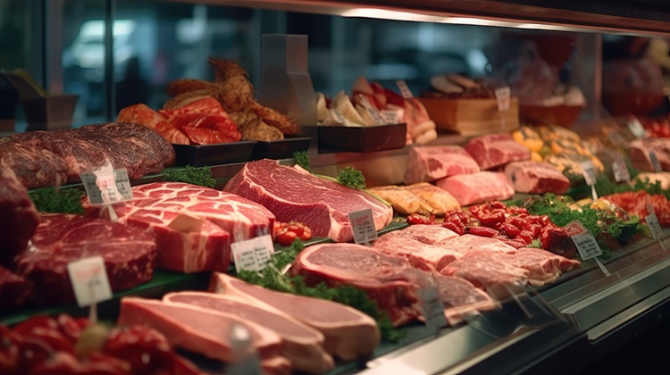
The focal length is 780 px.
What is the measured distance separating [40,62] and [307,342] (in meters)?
8.83

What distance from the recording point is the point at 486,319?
116 inches

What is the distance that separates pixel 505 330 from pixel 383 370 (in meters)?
0.67

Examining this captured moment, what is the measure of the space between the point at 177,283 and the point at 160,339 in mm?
852

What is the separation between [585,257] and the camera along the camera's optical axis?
155 inches

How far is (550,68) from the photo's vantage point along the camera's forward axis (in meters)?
6.71

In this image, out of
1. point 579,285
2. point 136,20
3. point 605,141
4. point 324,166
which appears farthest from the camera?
point 136,20

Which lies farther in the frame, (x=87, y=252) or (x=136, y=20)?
(x=136, y=20)

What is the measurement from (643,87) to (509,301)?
557 cm

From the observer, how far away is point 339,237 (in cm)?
379

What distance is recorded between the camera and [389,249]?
3582 millimetres

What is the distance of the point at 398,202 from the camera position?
447 centimetres

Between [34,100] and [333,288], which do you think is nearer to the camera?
[333,288]

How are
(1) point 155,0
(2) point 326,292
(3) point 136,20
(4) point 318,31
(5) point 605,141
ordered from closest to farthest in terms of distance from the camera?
(1) point 155,0, (2) point 326,292, (5) point 605,141, (3) point 136,20, (4) point 318,31

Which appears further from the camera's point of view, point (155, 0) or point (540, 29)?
point (540, 29)

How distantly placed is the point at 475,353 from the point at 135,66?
30.5 ft

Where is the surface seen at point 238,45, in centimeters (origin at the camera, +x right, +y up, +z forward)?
(-150, 221, 1216)

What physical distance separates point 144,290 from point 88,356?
816 millimetres

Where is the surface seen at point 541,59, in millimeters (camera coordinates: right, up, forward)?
(1771, 1097, 6719)

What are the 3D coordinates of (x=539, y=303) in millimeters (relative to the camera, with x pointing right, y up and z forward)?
(805, -456, 3096)

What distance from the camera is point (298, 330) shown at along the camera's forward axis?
240 cm

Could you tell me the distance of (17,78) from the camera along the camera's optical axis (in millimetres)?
5090

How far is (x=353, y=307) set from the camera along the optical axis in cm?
275
